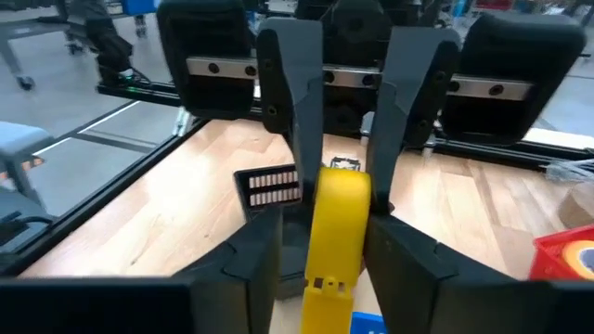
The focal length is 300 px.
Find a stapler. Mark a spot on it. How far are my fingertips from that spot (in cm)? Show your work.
Where the fingertips would meet: at (325, 218), depth ≈ 10.9 cm
Stapler: at (336, 227), depth ≈ 9.6 cm
Ahead = object depth − fingertip depth = 9.6 − 10.9 = -1.3 cm
Right of the fingertips ≈ 0.2 cm
Down from the fingertips ≈ 0.1 cm
Straight-line distance = √(ahead² + right² + down²) = √((-1.3)² + 0.2² + 0.1²) = 1.3 cm
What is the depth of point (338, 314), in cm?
9.9
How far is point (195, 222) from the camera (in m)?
0.351
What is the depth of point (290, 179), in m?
0.374
